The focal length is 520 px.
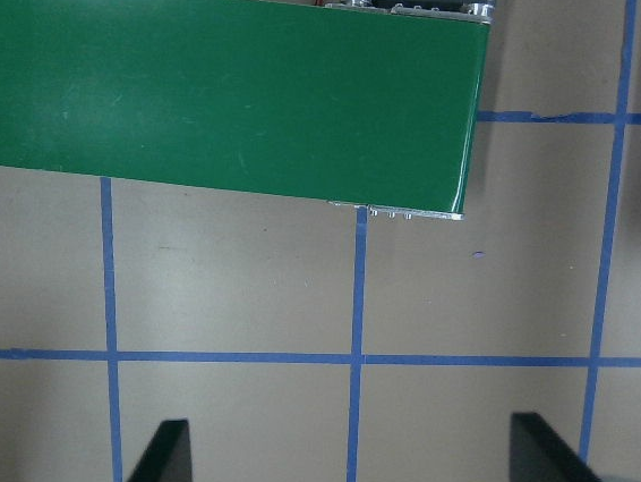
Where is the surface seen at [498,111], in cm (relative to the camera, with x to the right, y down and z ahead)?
(16.7, -12.1, 49.1)

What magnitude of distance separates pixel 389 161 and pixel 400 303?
16.2cm

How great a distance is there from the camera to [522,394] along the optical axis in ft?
1.78

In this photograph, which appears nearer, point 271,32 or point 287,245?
point 271,32

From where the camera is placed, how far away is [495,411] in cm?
54.7

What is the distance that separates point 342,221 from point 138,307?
220 mm

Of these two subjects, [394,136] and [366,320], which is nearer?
[394,136]

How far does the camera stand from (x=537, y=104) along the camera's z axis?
49.1cm

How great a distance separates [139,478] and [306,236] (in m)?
0.40

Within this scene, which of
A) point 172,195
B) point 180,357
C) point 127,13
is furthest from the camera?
point 180,357

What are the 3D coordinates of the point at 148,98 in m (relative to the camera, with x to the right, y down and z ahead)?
(-0.137, -0.114, 0.414)

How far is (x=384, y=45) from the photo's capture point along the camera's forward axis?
0.41 meters

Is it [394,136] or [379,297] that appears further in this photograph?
[379,297]

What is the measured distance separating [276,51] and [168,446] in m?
0.34

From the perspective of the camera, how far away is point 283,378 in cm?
53.6

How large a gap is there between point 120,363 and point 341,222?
0.27 m

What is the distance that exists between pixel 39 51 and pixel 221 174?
172 millimetres

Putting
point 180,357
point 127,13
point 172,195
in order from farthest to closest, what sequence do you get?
point 180,357
point 172,195
point 127,13

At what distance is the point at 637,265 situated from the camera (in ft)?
1.71

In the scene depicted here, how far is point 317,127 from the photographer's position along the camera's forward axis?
16.52 inches

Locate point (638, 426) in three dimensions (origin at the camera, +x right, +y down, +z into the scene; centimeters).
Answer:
(33.2, 19.4, 55.4)

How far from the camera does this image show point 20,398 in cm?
53.5

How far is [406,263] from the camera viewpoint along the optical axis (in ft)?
1.69
